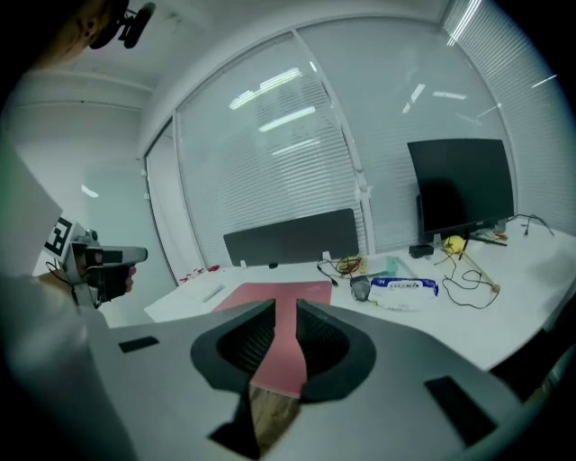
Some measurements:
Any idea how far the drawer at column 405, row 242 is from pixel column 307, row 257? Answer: Not in this picture
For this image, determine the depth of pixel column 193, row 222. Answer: Around 1.001 m
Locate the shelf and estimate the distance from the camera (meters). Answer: Not in the image
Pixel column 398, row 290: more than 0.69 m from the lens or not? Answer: No
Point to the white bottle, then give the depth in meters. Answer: Not visible
